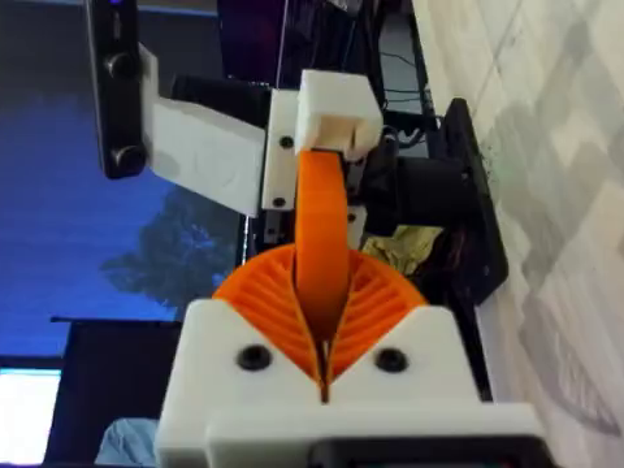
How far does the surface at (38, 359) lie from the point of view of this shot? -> Roughly 93.3 inches.
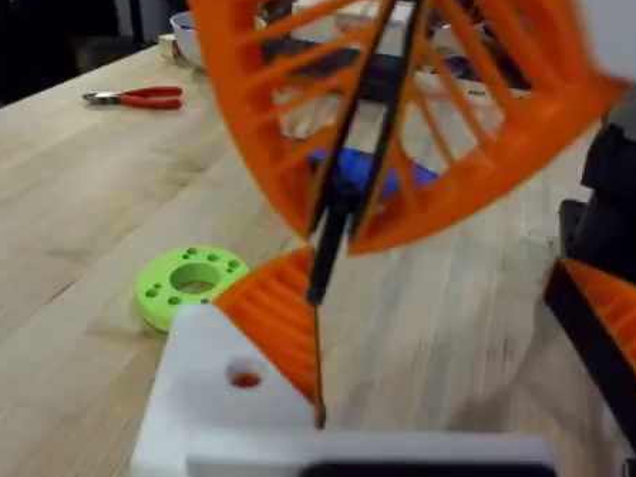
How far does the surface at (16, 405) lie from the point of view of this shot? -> Roughly 12.5 inches.
